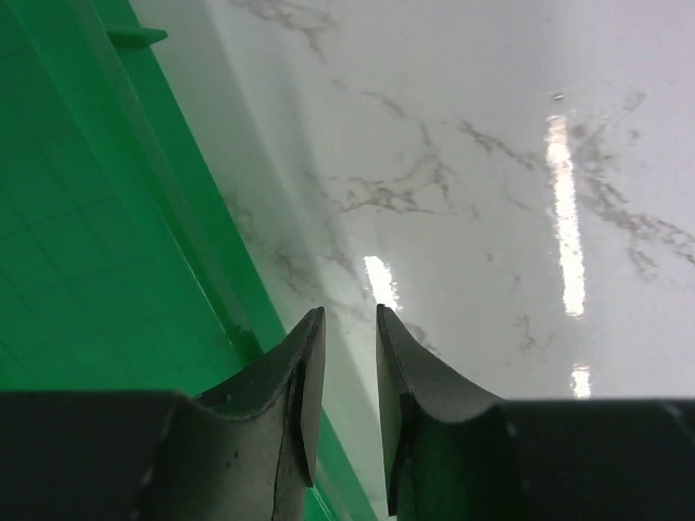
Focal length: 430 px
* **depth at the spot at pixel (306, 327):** 0.12 metres
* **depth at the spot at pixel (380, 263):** 0.17 metres
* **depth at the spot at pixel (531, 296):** 0.18 metres
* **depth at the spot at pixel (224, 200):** 0.17 metres
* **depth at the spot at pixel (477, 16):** 0.13 metres
